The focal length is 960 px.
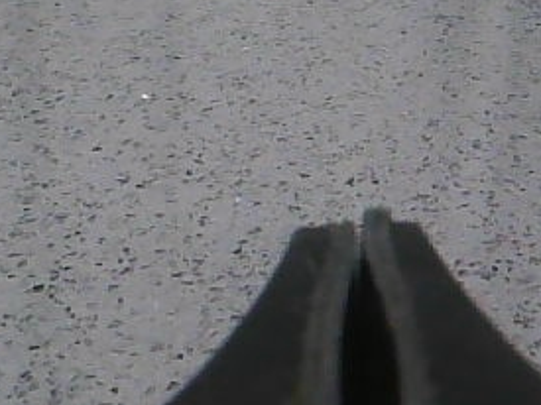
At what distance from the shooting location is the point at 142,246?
25.4 cm

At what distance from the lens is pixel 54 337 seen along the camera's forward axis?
228 millimetres

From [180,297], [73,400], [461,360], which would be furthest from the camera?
[180,297]

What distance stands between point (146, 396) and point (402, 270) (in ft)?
0.388

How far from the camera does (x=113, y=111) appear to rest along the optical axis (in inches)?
12.44

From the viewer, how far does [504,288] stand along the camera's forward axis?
0.234 metres

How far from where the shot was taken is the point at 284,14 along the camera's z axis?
14.96 inches

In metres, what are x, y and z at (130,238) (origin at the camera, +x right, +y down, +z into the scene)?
(-0.036, 0.009, 0.257)

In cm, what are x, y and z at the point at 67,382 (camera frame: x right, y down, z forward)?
(-4.2, 3.7, 21.6)

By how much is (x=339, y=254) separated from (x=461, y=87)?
22.3cm

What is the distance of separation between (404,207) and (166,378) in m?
0.083

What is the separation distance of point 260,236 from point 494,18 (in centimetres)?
16.8

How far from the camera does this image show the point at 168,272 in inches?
9.65

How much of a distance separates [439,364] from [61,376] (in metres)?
0.147

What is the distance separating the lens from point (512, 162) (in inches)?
11.07

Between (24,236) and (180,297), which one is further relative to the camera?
(24,236)

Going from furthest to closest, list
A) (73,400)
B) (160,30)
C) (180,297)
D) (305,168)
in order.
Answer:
(160,30), (305,168), (180,297), (73,400)

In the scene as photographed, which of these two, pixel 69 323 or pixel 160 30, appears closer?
pixel 69 323

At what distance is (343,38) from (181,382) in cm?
18.1

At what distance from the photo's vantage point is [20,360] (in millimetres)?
222

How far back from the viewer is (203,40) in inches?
14.17

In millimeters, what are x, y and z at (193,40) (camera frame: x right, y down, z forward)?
(-29, -60, 360)

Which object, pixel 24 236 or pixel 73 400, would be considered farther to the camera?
pixel 24 236
